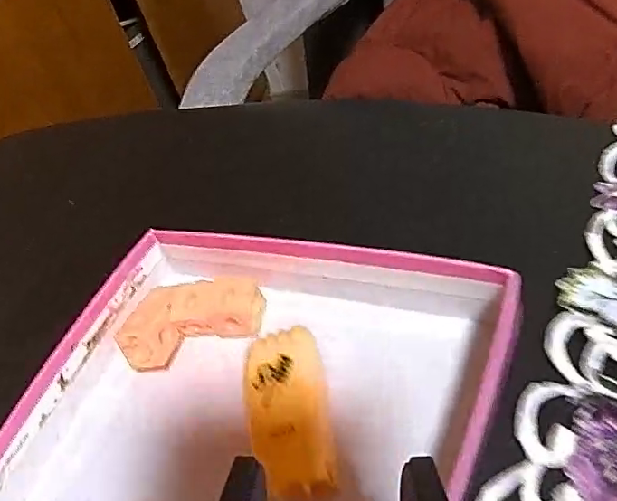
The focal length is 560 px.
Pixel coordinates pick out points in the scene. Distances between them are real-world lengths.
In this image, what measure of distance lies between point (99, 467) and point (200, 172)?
0.718 ft

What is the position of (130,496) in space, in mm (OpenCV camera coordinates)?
(-75, 99, 204)

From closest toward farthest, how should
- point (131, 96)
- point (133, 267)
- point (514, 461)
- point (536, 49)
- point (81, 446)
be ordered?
point (514, 461)
point (81, 446)
point (133, 267)
point (536, 49)
point (131, 96)

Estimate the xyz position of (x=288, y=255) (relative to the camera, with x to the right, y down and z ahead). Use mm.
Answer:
(-9, 2, 247)

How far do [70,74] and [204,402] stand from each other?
2.858 feet

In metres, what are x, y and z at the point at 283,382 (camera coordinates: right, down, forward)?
(-0.009, 0.045, 0.185)

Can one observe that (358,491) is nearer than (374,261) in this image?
Yes

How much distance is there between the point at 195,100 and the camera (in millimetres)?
550

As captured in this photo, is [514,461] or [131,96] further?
[131,96]

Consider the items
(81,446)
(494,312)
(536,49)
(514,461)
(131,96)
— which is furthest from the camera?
(131,96)

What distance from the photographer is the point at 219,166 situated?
0.38 meters

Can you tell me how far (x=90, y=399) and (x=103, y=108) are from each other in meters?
0.86

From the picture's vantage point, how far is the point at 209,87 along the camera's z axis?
0.55 meters

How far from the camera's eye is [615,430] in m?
0.16

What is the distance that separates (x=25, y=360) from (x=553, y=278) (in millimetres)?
287

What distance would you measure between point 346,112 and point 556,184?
6.48 inches

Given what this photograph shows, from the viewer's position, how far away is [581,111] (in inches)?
17.00

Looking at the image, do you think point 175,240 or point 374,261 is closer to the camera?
point 374,261

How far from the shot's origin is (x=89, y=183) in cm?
43.1

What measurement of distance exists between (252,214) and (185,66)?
0.94m

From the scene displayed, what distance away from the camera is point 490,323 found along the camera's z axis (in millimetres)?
211

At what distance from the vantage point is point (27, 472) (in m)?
0.22

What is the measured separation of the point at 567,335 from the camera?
0.648 ft
